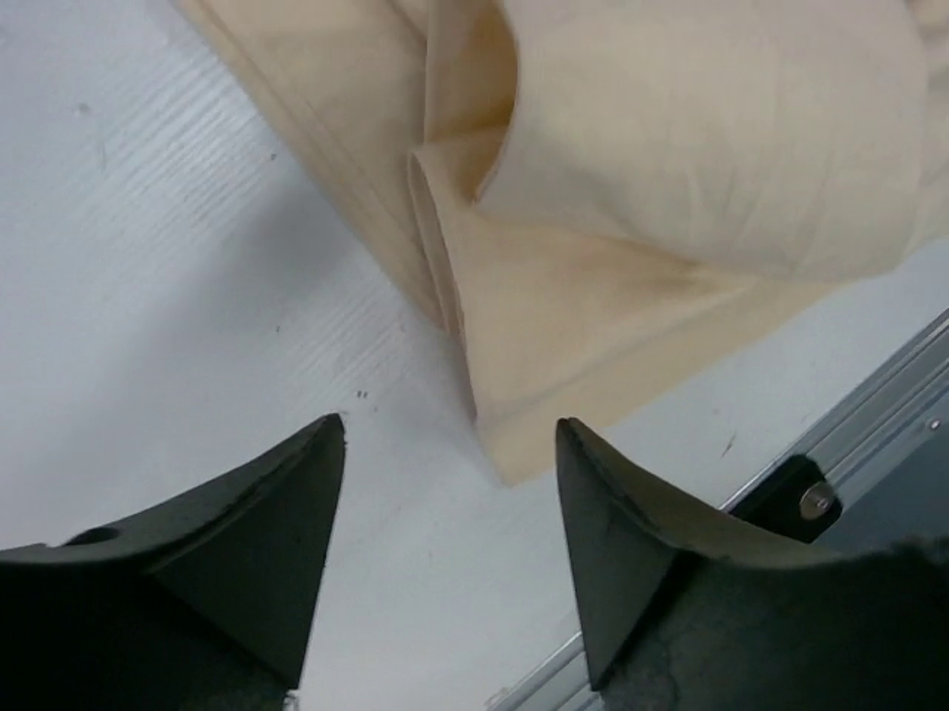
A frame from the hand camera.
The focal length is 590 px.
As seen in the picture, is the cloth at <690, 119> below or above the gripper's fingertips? Above.
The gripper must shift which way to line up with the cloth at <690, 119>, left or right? Right.
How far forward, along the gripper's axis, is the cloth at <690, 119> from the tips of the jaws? Approx. 9.3 cm.
